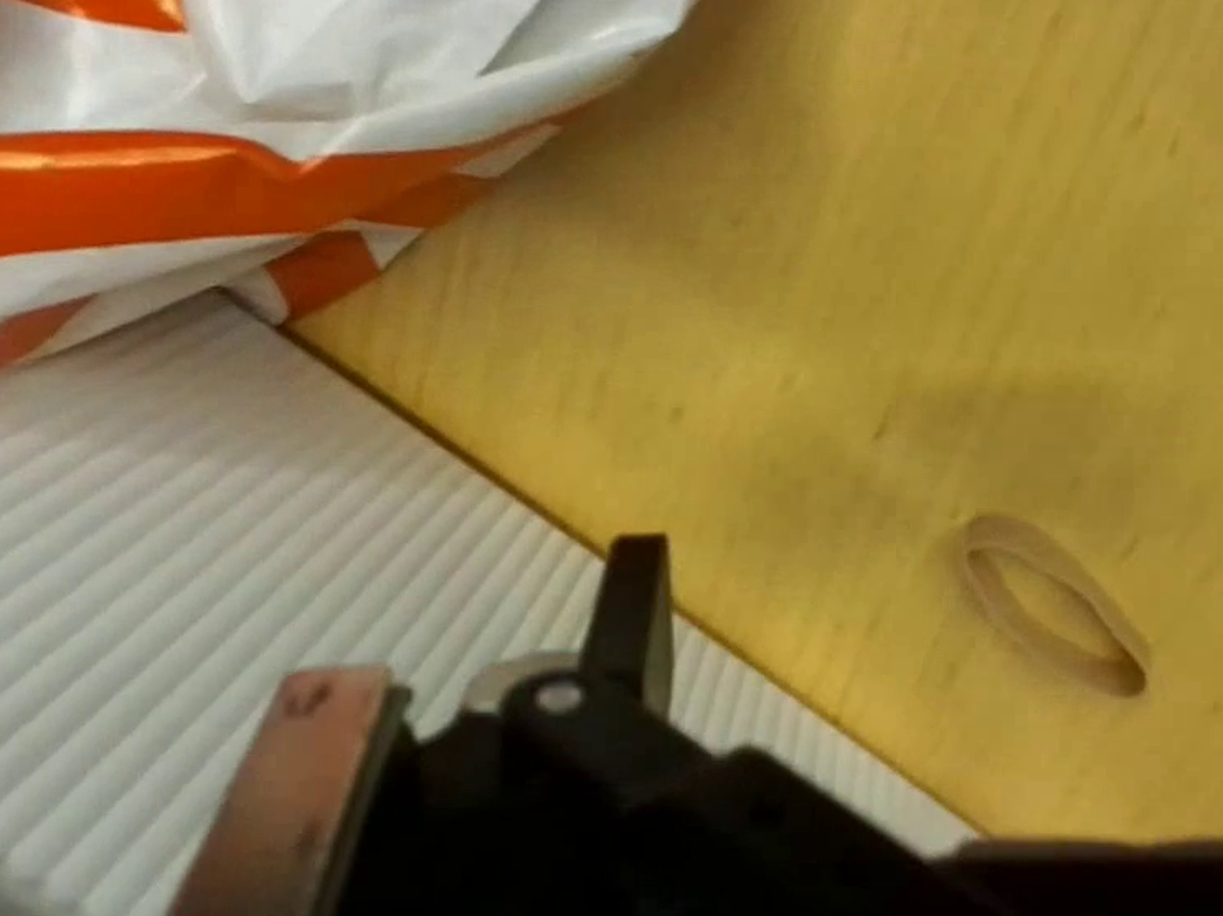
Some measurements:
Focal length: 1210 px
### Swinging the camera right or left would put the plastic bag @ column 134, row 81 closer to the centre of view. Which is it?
left

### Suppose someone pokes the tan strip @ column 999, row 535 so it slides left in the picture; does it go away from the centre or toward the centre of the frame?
toward the centre

